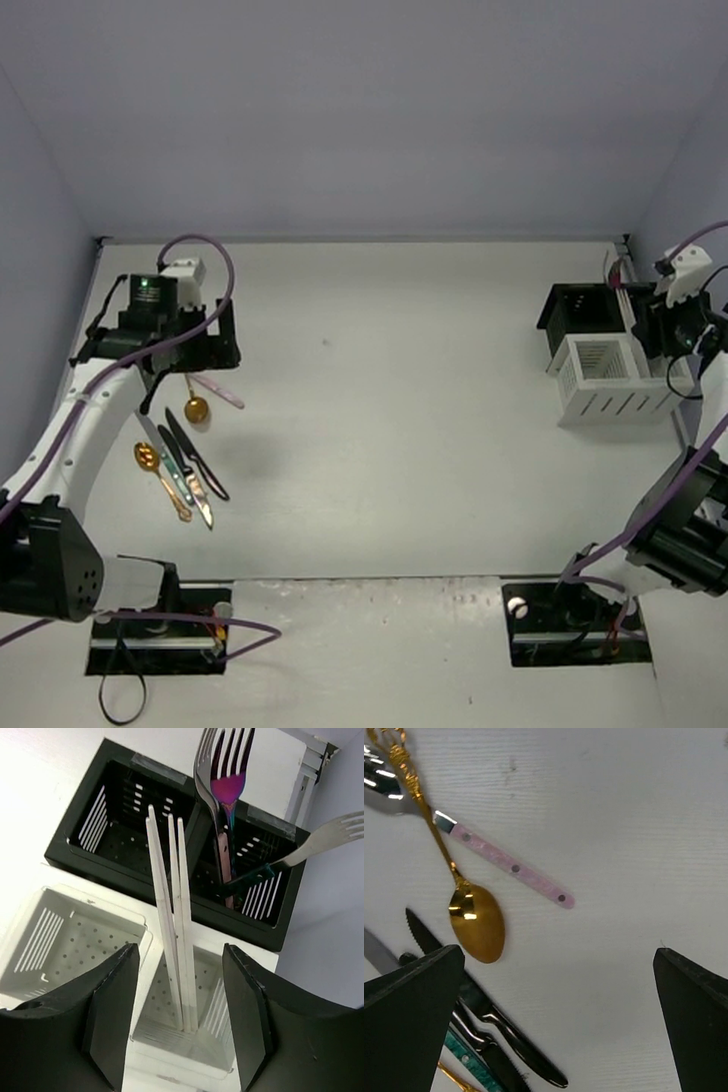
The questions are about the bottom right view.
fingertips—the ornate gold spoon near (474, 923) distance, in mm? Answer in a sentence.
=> The gap between the jaw tips and the ornate gold spoon near (474, 923) is about 140 millimeters.
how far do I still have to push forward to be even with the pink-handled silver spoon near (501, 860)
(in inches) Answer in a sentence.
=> Along the tool axis, the pink-handled silver spoon near (501, 860) sits beyond the tool tip by 5.2 inches.
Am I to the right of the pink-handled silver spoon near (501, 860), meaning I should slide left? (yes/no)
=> Yes.
